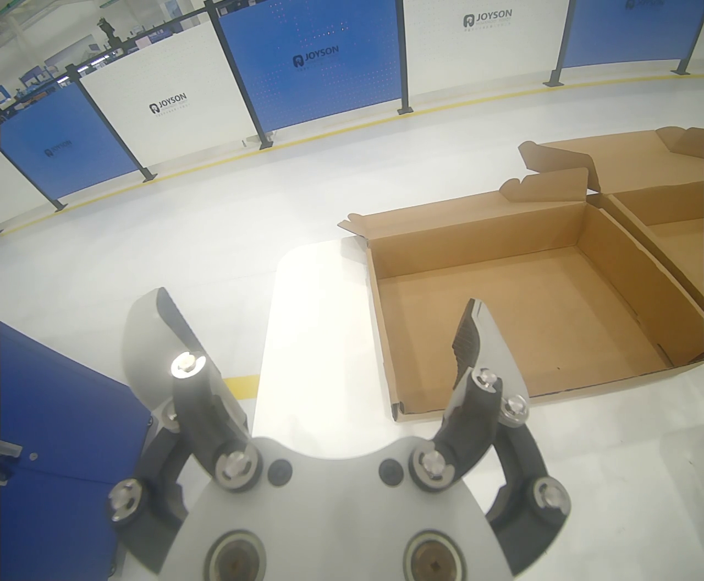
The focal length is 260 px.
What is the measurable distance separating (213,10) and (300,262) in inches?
110.76

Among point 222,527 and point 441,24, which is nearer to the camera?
point 222,527

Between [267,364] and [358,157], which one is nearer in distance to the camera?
[267,364]

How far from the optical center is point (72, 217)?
2.81 metres

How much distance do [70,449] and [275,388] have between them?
0.94 metres

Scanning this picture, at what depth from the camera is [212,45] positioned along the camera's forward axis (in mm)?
2123

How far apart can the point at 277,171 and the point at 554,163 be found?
92.44 inches

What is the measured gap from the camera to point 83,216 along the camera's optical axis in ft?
8.98

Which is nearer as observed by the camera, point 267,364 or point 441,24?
point 267,364

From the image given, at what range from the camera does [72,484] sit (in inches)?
28.70

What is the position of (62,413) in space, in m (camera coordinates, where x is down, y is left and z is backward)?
(0.377, 0.859, -0.739)

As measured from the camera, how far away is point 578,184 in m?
0.35

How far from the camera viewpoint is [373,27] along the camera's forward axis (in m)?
2.08

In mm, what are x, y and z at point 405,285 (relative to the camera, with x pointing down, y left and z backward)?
(-8, -95, -393)

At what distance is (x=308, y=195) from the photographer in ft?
6.63

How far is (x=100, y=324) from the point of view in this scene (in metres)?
1.56

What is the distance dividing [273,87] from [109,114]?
1712 mm

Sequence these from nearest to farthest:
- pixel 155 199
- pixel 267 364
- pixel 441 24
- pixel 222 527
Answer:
pixel 222 527, pixel 267 364, pixel 441 24, pixel 155 199

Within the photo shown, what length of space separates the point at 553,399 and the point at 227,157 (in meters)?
3.39

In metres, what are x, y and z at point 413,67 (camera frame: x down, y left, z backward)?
(-2.076, -0.673, -2.337)

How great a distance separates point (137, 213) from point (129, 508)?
10.421ft

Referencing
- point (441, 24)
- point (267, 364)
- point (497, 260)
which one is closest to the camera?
point (267, 364)

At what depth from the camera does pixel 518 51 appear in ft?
7.24
